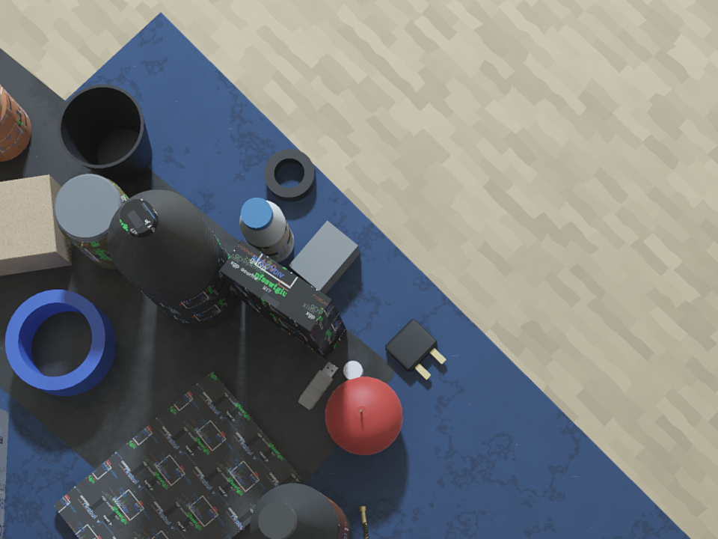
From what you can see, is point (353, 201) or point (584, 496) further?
point (353, 201)

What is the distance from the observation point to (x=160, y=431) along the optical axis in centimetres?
155.5

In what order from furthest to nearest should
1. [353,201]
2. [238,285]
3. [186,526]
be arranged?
[353,201]
[186,526]
[238,285]

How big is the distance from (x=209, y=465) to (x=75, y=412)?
6.08 inches

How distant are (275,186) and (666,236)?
3.109 ft

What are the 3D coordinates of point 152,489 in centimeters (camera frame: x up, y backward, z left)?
(-22.1, -154.3, 20.7)

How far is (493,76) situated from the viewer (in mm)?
2434

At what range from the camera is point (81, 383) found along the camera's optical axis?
5.079 feet

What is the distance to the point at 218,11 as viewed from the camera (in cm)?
249.0

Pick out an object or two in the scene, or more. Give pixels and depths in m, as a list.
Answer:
- block [324,257]: 1.560 m

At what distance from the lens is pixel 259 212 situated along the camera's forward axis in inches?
58.26

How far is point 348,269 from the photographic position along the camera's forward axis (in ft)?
5.225

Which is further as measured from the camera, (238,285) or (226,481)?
(226,481)

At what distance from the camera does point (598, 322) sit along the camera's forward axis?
2341 millimetres

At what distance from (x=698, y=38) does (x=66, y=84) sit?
101.0 centimetres

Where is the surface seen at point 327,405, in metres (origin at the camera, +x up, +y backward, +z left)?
(-0.134, -1.520, 0.031)

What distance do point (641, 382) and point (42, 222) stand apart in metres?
1.086

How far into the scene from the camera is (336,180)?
2.417 meters
